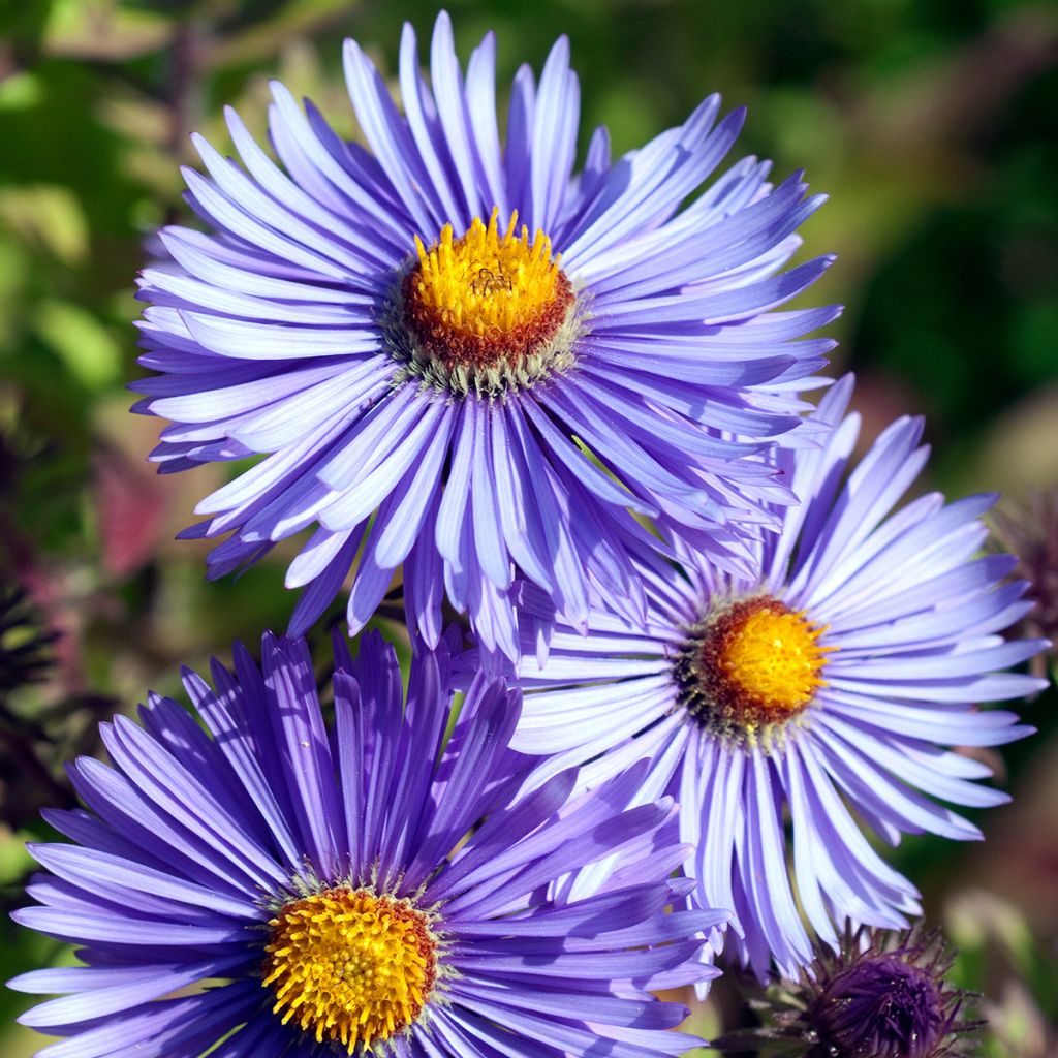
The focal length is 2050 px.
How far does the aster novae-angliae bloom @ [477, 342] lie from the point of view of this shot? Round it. The camera is 12 cm from the aster novae-angliae bloom @ [477, 342].
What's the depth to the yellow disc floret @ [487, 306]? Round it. Maybe 12 cm.
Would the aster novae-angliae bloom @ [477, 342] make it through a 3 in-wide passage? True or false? True.
